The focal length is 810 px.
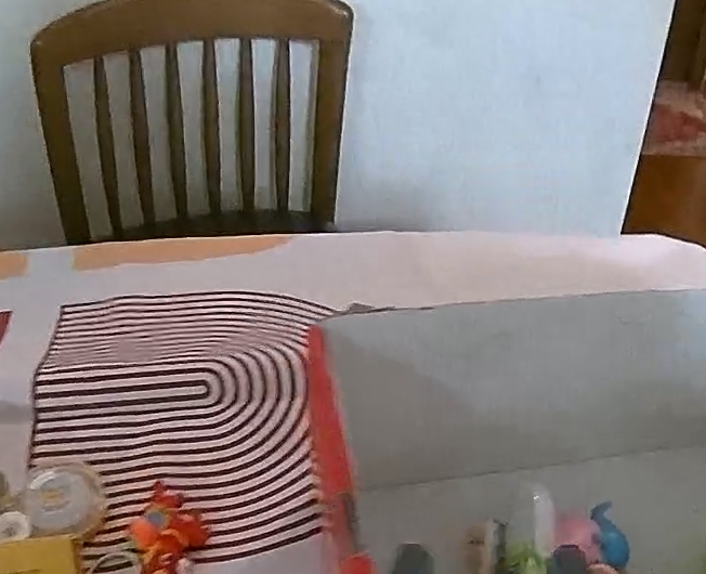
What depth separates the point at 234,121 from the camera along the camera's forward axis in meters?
1.207

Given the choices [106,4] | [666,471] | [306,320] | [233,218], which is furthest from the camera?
[233,218]

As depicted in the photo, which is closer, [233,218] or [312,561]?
[312,561]

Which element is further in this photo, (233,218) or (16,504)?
(233,218)

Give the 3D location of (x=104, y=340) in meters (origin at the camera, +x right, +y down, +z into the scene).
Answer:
(-0.158, 0.031, 0.496)

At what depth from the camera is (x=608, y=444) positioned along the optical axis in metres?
0.418

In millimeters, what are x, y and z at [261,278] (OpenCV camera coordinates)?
(-63, -6, 556)

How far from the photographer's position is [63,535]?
14.39 inches

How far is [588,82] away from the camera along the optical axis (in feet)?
4.118

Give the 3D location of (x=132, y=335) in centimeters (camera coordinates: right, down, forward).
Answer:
(-14.0, 2.8, 50.2)

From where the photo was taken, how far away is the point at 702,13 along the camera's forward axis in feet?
9.117

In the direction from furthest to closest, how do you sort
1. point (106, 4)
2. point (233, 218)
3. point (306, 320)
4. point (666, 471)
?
point (233, 218), point (106, 4), point (306, 320), point (666, 471)

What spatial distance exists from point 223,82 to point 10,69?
12.92 inches

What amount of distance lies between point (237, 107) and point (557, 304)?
0.918m

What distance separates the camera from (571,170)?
1.348 m

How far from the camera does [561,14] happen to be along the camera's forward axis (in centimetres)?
118.1

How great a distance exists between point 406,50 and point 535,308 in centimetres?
90.1

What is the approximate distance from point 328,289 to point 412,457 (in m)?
0.176

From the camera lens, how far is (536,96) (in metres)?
1.259

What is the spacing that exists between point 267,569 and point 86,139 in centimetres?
92.3

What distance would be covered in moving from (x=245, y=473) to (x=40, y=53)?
2.664 feet

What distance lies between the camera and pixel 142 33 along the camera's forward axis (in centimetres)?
106.6
